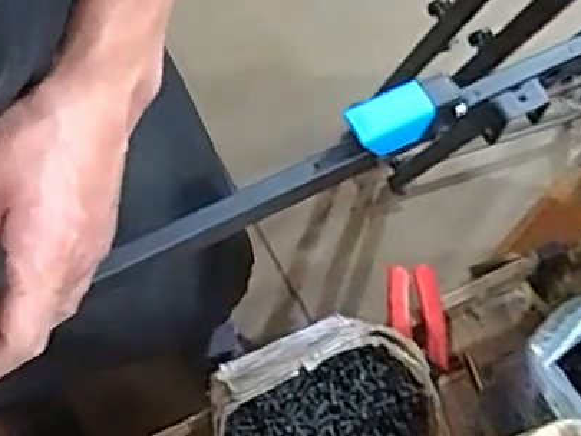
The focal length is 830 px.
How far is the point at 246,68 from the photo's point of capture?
87.79 inches

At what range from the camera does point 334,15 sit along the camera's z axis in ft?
7.06

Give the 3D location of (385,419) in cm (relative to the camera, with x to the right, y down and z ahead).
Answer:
(7.3, 15.8, 66.9)

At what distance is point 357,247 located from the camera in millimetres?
1494

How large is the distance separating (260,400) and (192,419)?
0.07m

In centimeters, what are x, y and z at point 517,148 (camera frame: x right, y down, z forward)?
(44.9, -14.1, 167.7)

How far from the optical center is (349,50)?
2.13m

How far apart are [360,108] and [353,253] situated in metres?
0.97

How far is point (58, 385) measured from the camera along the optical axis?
107.2 centimetres

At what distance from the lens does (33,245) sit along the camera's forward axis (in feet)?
1.29

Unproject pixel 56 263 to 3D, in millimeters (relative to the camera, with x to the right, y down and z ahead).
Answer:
(-114, 22, 399)

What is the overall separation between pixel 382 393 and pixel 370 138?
242mm

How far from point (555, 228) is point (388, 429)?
1.599 feet

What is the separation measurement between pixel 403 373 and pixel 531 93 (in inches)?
9.54

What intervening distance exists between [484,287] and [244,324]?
0.65 metres

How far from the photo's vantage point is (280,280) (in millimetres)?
1445

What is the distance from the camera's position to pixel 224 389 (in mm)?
640

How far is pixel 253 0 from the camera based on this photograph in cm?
224.6
